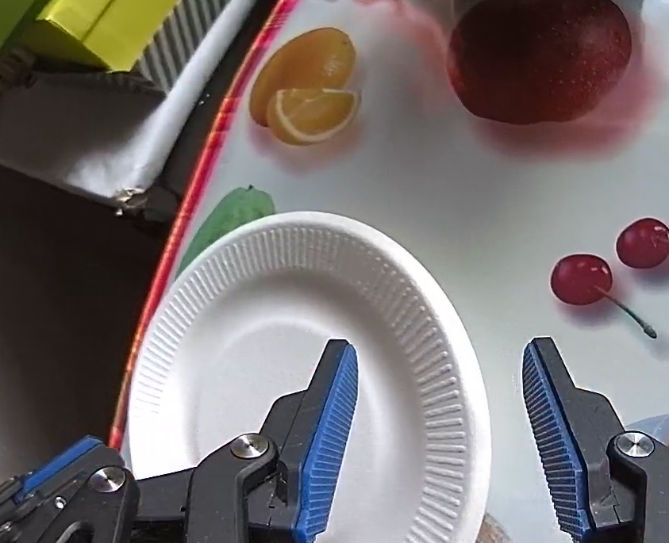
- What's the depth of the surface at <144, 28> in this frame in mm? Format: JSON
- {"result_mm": 325}
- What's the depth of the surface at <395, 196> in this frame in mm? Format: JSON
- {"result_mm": 194}
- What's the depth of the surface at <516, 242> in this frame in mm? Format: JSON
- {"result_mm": 163}
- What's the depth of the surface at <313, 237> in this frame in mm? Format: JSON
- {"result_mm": 190}
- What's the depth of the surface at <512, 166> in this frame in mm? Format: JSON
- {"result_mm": 171}
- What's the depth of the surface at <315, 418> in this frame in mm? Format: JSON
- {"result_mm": 93}
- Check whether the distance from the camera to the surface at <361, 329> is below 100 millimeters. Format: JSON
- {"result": false}
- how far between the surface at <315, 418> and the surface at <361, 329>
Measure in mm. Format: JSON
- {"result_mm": 86}
